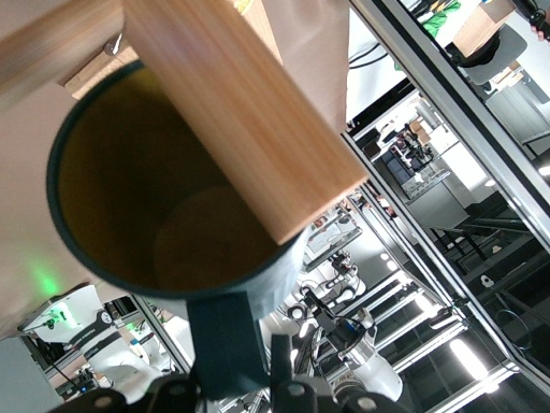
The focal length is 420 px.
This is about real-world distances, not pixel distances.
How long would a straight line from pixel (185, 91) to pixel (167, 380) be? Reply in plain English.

The distance is about 0.083 m.

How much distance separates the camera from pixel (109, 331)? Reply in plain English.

It's about 1.167 m away.

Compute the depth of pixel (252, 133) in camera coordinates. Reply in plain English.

0.081 m from the camera.

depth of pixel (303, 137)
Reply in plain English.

The camera is 0.081 m from pixel (303, 137).

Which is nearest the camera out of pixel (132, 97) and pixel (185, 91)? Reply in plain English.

Going with pixel (185, 91).

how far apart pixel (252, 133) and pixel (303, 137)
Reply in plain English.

approx 0.010 m

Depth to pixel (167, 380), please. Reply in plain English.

About 0.120 m.

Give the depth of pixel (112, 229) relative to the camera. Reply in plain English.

I'd estimate 0.144 m.

